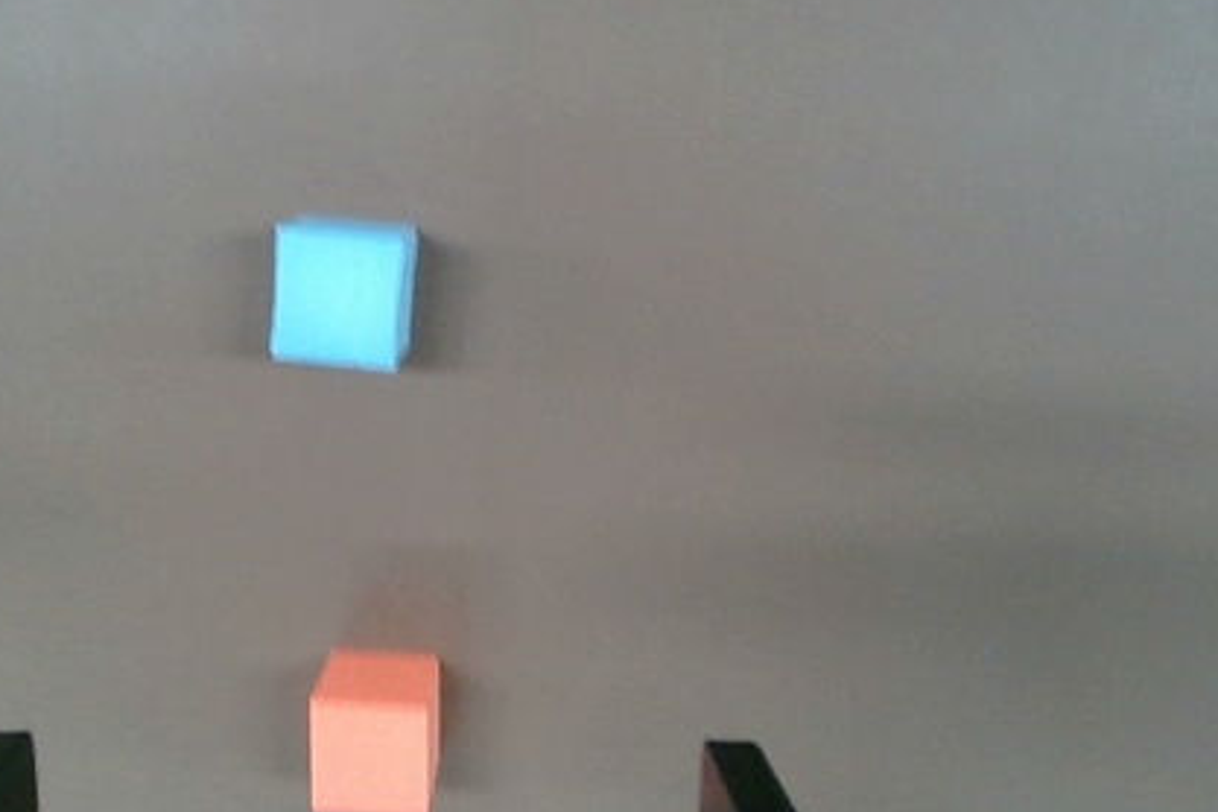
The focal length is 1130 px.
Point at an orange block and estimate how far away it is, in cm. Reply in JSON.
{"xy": [378, 699], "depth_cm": 58.5}
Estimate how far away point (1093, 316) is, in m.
0.560
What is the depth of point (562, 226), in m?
0.571
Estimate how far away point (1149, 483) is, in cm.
57.6
